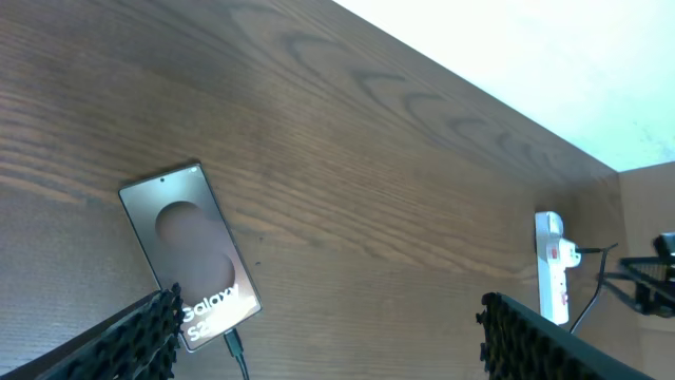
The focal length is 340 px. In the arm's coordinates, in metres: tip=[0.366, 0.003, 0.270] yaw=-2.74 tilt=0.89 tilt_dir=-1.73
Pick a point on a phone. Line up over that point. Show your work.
Phone: at (181, 228)
Where the gripper would land: (178, 289)
Gap right in the image: about -0.005 m
Gap up in the image: about 0.055 m
Image right, in the arm's axes = (cos(yaw), sin(yaw)) = (cos(-2.74), sin(-2.74)) = (-0.920, -0.391)
Image up, in the arm's axes = (-sin(yaw), cos(yaw)) = (0.391, -0.920)
Move = gap right * image right + gap up * image up = -0.005 * (-0.920, -0.391) + 0.055 * (0.391, -0.920) = (0.026, -0.049) m
Goal = tip + move = (0.366, 0.003) + (0.026, -0.049) = (0.392, -0.046) m
Distance to move = sqrt(0.026^2 + (-0.049)^2) = 0.055 m
Already lined up (within 0.02 m)? 0.055 >= 0.02, so no
